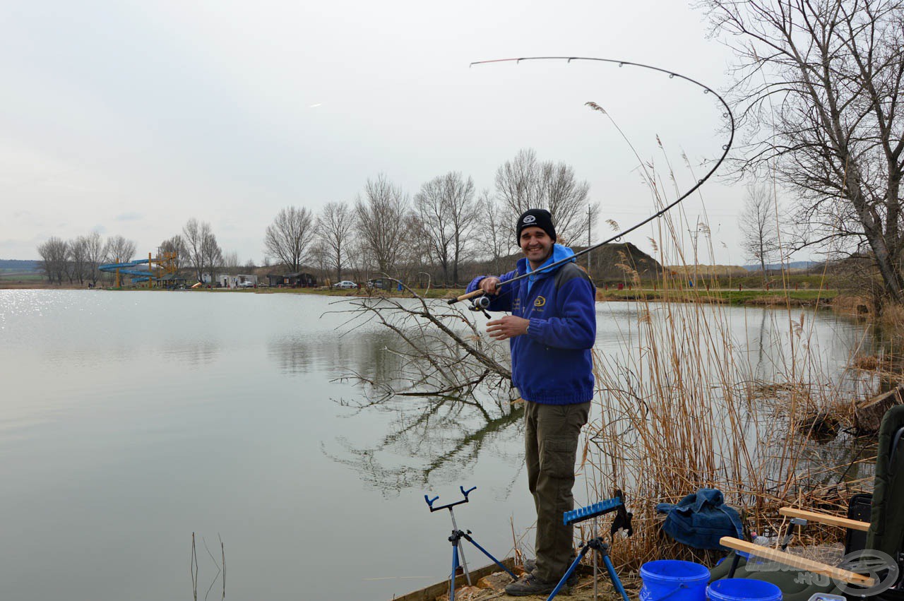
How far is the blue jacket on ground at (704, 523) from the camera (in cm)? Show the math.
Edges: (662, 527), (743, 527)
Physical size ≈ 33.7 cm
Size in the image = 743 - 662 = 81 px
Focal length ≈ 610 px
Distance = focal length * physical size / size in the image = 610 * 33.7 / 81 = 253.8 cm
